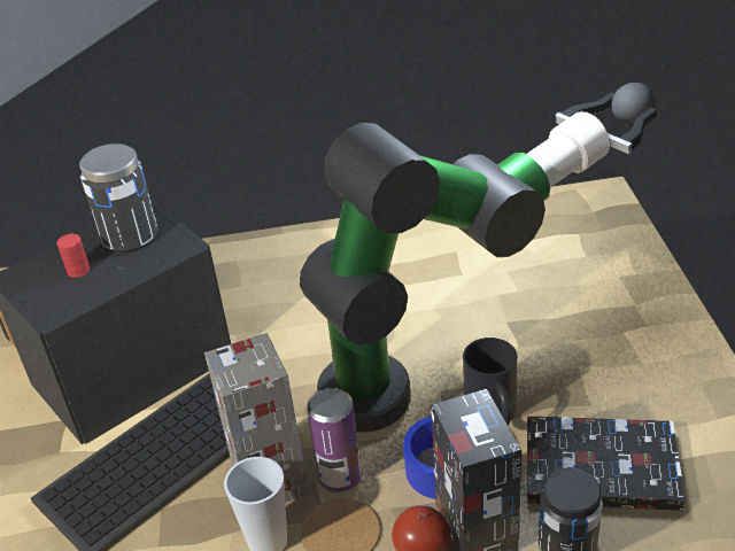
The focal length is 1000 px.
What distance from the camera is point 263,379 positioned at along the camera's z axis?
108.5 centimetres

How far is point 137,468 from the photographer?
4.093 feet

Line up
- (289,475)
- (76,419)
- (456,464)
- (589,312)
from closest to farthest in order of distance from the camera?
(456,464), (289,475), (76,419), (589,312)

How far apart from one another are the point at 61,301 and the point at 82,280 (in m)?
0.04

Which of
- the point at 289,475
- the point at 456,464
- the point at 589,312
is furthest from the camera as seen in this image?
the point at 589,312

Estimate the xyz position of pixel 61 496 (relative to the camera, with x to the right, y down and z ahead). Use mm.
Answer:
(-375, 271, 1227)

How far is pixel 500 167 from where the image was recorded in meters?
1.23

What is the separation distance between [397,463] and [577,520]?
0.864 feet

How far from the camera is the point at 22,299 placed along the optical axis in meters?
1.24

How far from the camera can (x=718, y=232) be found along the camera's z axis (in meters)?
2.81

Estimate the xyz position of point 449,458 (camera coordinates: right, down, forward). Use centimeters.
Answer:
(8.7, 19.4, 105.9)

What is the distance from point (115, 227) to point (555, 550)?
25.96 inches

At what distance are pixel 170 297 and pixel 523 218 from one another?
0.46 meters

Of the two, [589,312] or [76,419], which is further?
[589,312]

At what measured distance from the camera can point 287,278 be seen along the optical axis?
1.54 metres

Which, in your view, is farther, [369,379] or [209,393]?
[209,393]

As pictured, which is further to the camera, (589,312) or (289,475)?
(589,312)

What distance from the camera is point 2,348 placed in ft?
4.81

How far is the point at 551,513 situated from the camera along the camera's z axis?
106.8 cm

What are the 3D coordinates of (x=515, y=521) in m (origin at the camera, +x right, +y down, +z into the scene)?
(0.162, 0.270, 1.097)

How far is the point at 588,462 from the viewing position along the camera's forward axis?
1202 millimetres

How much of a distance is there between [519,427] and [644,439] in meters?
0.15

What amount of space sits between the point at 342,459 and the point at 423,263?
45.3cm
